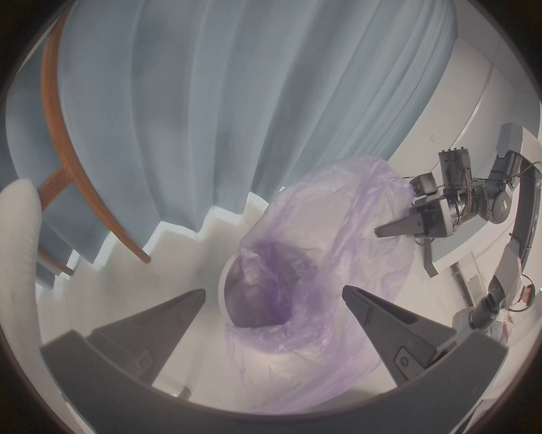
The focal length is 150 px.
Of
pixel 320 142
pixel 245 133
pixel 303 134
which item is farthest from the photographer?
pixel 320 142

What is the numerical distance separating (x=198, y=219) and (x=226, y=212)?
165 millimetres

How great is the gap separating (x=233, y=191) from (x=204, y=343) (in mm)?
480

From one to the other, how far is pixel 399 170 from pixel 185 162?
2.326 meters

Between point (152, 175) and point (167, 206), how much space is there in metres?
0.116

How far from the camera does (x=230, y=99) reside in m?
0.262

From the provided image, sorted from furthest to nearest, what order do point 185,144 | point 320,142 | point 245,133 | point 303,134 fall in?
point 320,142
point 303,134
point 245,133
point 185,144

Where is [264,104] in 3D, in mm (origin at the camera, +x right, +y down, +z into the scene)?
(-14, -248, 272)

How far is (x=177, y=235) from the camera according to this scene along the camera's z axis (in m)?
0.478

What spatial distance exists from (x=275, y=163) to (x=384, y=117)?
2.644 feet

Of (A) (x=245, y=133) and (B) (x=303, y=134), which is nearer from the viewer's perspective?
(A) (x=245, y=133)

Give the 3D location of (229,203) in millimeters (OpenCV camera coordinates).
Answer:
(-157, -53, 539)

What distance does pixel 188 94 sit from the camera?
166mm

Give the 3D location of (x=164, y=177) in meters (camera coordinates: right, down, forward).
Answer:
(-0.262, -0.099, 0.303)

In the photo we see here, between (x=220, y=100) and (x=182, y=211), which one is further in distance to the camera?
(x=182, y=211)

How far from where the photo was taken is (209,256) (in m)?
0.477

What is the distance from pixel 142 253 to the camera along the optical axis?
13.39 inches

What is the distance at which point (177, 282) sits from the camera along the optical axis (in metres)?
0.386

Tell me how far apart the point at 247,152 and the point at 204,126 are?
0.430 feet

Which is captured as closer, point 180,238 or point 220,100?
point 220,100

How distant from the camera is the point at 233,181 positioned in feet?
1.483

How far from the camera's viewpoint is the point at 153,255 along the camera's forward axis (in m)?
0.404

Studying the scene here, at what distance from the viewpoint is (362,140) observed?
0.733 m
